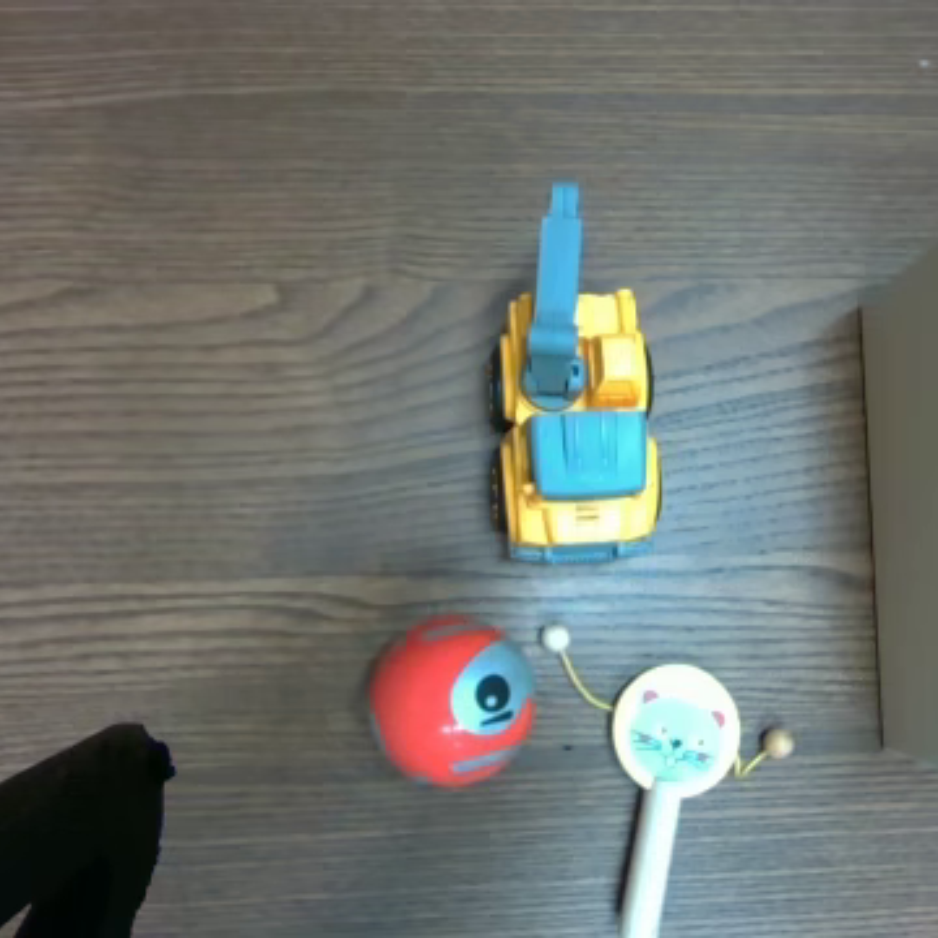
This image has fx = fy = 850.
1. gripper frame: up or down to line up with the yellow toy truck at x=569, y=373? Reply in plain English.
For pointing at the yellow toy truck at x=569, y=373, the required vertical shift in the end effector's frame is down.
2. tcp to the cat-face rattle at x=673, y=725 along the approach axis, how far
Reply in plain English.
Projected onto the approach axis, the distance from the fingertips to the cat-face rattle at x=673, y=725 comes to 7.2 in.
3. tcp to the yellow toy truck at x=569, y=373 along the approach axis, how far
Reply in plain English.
Projected onto the approach axis, the distance from the fingertips to the yellow toy truck at x=569, y=373 comes to 7.8 in.
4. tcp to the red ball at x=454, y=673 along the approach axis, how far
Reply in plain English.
Projected onto the approach axis, the distance from the fingertips to the red ball at x=454, y=673 comes to 6.0 in.
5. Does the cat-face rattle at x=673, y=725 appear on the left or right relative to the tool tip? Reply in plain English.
To center on the cat-face rattle at x=673, y=725, the arm must translate right.
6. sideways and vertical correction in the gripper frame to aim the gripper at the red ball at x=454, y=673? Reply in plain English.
The alignment correction needed for the red ball at x=454, y=673 in the gripper's own frame is 1.6 in left and 4.4 in down.
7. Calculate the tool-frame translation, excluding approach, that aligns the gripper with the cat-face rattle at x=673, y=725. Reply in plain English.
To center the cat-face rattle at x=673, y=725 on the tool axis, the gripper moves 1.5 in right and 6.4 in down.
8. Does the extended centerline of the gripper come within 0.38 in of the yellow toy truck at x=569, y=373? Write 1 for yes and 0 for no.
0
